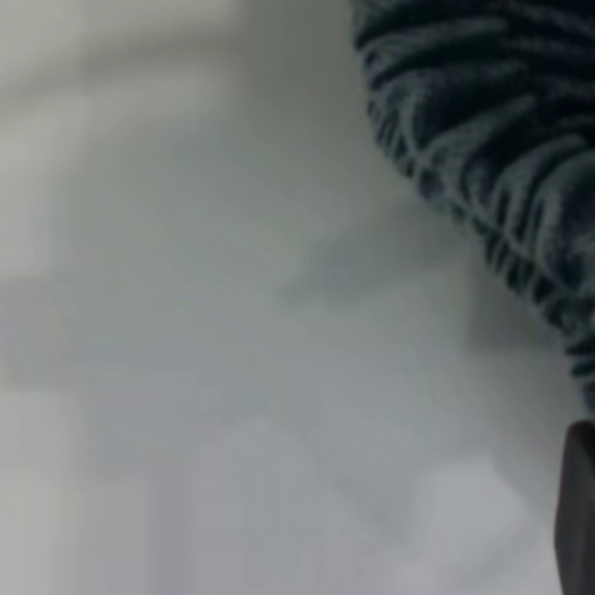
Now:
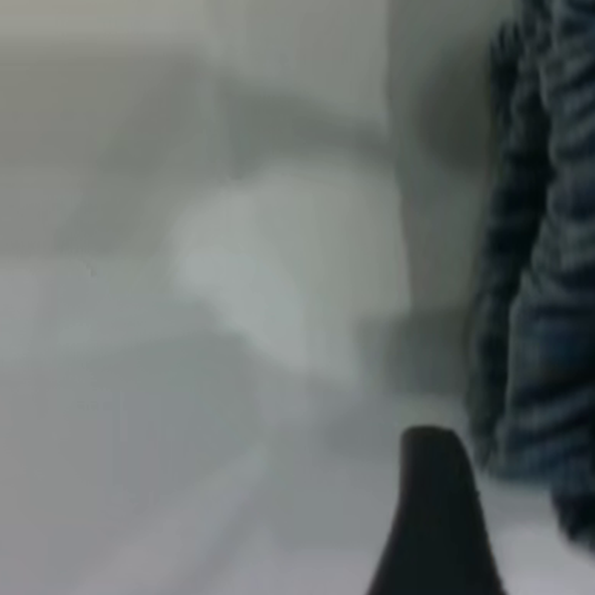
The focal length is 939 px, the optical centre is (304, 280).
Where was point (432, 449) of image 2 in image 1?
on the gripper
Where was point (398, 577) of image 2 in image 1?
on the gripper
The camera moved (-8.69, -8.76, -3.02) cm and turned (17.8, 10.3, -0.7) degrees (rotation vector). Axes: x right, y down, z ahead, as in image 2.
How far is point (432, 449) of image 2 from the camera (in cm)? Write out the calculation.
Same point in image 1: it moves with the camera, so can't triangulate
Depth ≈ 11.7 cm
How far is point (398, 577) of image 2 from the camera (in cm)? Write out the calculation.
Same point in image 1: it moves with the camera, so can't triangulate
Depth ≈ 9.0 cm
